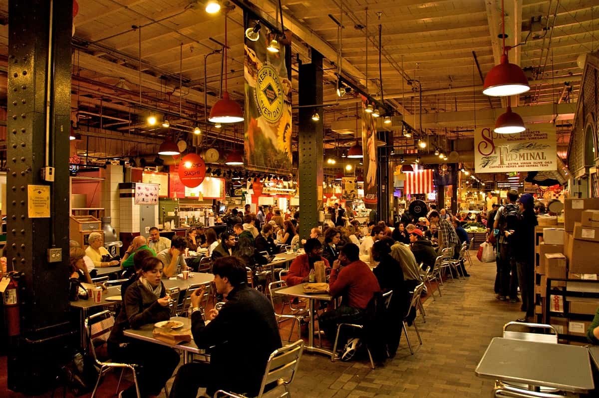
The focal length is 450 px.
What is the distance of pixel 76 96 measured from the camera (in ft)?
35.3

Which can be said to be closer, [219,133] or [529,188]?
[219,133]

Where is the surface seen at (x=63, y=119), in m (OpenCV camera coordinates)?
(-2.21, -0.74, 4.18)

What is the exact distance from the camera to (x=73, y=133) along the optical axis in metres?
9.41

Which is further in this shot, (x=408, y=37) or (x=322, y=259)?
(x=408, y=37)

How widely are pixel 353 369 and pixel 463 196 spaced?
108 feet

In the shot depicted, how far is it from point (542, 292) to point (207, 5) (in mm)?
5274

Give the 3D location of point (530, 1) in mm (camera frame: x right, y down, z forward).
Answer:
(3669, -3123, 7082)

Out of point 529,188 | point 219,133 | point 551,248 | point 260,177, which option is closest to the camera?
point 551,248

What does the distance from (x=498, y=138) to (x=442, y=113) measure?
2861 millimetres

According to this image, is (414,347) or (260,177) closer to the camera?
(414,347)

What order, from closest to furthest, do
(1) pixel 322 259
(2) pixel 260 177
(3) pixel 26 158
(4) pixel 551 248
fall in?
1. (3) pixel 26 158
2. (4) pixel 551 248
3. (1) pixel 322 259
4. (2) pixel 260 177

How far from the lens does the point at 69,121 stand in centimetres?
426

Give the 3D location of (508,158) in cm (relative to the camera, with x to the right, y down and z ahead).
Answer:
(526, -102, 1121)

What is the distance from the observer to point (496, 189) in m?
39.1

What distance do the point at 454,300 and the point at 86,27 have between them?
8514 millimetres

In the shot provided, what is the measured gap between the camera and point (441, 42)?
879 centimetres

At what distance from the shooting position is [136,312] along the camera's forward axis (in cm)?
380

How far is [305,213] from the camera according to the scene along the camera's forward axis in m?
8.99

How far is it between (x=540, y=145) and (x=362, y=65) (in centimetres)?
481

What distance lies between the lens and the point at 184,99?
42.3 feet

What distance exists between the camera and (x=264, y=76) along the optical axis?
552cm

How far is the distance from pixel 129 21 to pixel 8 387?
19.7 feet
